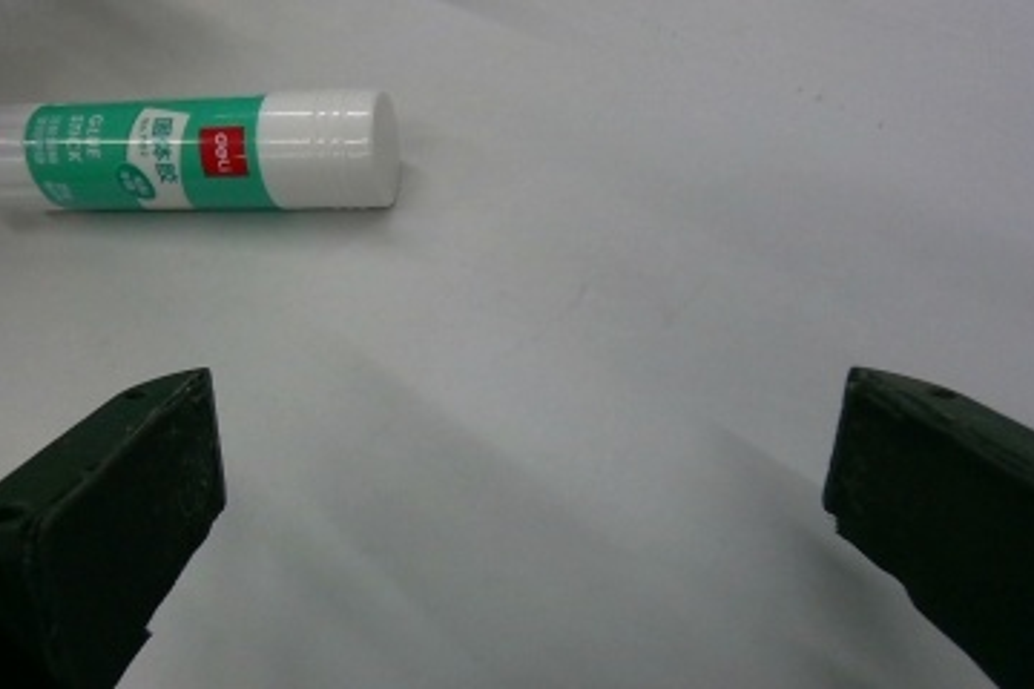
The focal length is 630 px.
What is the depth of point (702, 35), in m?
0.166
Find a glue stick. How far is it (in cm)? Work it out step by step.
Location: (288, 150)
Endpoints: (183, 101), (183, 208)
Span in the image = 208 − 101 = 107 px
Physical span ≈ 2.3 cm
Depth = focal length × physical span / span in the image = 630 × 2.3 / 107 = 13.5 cm
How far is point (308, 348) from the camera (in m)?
0.133
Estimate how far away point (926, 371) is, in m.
0.116
